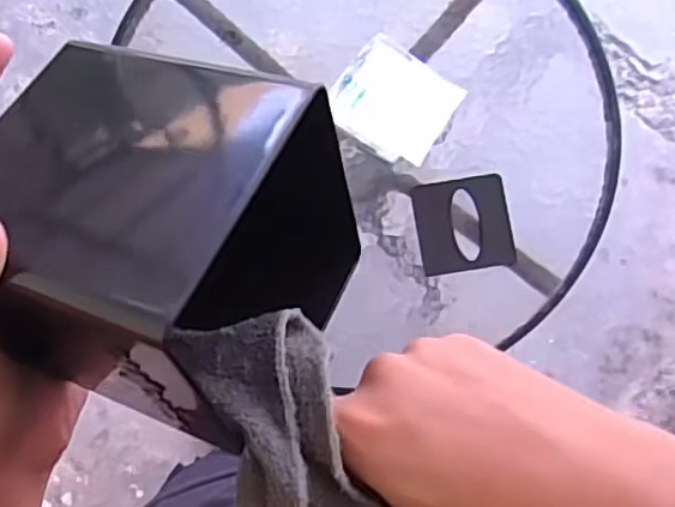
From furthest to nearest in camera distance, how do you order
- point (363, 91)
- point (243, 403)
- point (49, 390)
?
point (363, 91) → point (49, 390) → point (243, 403)

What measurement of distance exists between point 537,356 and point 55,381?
4.165 feet

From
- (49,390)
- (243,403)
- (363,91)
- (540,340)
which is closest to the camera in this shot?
(243,403)

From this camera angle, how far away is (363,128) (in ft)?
2.549

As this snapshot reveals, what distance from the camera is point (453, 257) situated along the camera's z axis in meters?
0.777

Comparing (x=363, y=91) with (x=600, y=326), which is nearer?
(x=363, y=91)

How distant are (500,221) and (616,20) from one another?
1049 mm

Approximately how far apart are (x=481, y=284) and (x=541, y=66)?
353 mm

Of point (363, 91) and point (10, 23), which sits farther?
point (10, 23)

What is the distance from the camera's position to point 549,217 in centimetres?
80.8

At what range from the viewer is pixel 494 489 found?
0.797ft

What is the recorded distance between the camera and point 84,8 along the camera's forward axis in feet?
5.041

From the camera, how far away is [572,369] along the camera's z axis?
1.454 metres

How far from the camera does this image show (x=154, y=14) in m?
0.832

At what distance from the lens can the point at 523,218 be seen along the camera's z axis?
81.4cm

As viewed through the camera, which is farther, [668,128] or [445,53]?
[668,128]

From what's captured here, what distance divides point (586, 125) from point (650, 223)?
0.821 metres

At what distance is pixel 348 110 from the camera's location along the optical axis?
2.546ft

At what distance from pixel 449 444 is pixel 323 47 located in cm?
64.6

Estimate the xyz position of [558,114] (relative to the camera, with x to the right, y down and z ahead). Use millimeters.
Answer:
(249, -157, 810)

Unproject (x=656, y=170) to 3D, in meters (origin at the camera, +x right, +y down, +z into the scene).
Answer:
(0.683, -0.177, 1.542)

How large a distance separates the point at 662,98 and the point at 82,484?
147.5 cm

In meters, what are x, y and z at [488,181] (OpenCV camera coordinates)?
(0.166, -0.079, 0.785)
